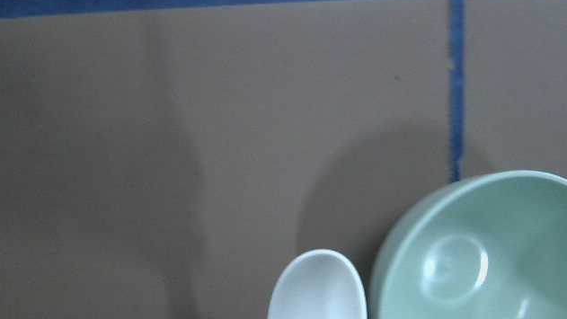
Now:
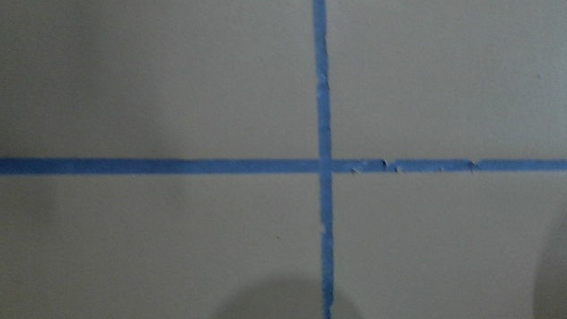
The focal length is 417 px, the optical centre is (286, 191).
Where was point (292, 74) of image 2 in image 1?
out of view
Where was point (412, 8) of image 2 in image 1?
out of view
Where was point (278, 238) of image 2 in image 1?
[398, 78]
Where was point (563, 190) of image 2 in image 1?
out of view
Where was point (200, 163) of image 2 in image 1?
out of view
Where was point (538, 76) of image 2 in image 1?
out of view
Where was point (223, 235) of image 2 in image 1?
[335, 76]
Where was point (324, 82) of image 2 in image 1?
out of view
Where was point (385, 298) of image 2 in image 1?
[524, 150]
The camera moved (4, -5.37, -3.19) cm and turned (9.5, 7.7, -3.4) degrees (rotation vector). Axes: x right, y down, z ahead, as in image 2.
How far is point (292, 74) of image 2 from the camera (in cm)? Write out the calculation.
Match in image 1: out of view, so can't triangulate
Estimated depth ≈ 28.5 cm
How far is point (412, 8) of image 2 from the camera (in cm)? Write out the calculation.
Match in image 1: out of view, so can't triangulate
Estimated depth ≈ 30.9 cm
